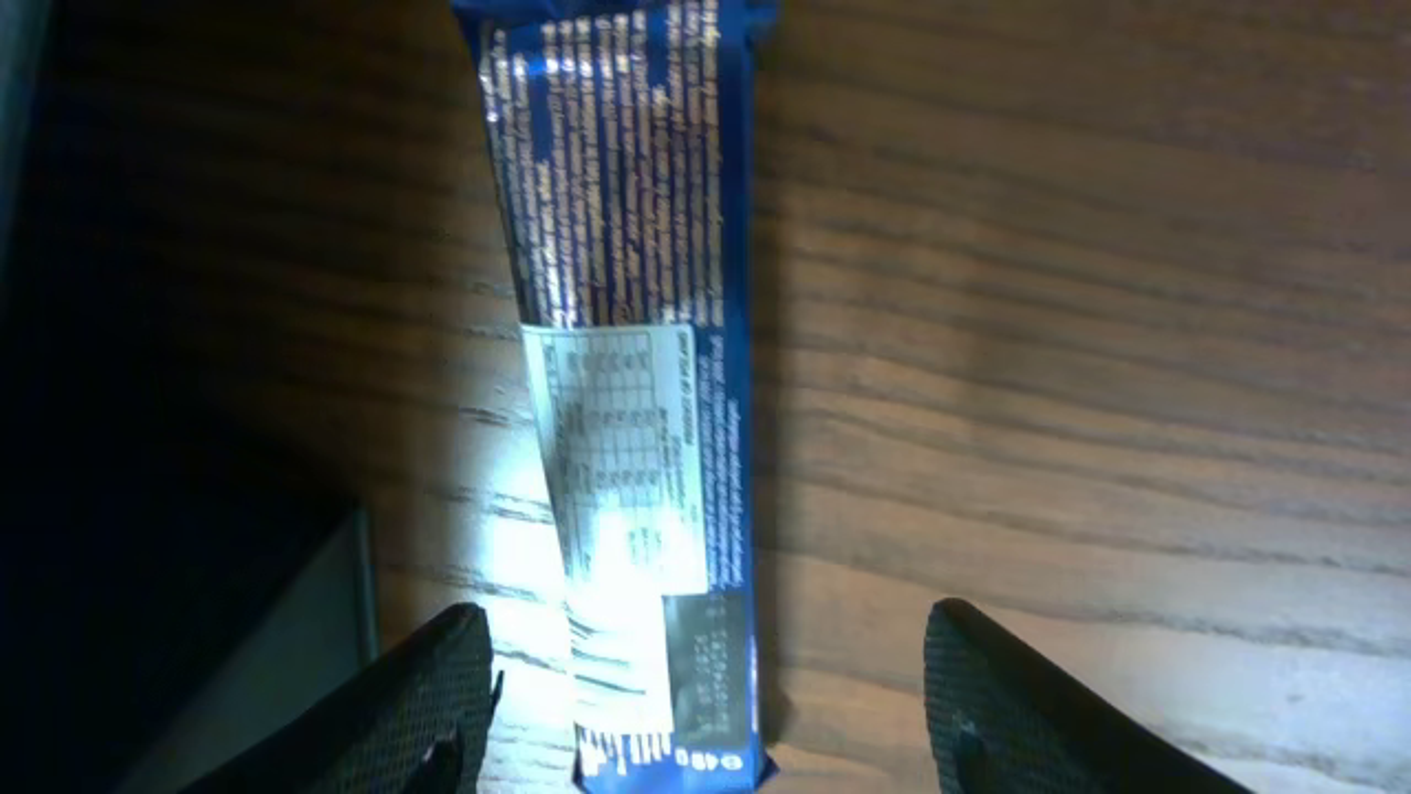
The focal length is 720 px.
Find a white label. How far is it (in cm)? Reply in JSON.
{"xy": [609, 373], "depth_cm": 9.3}
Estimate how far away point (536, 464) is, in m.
0.121
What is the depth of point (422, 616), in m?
0.133
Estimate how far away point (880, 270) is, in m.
0.109
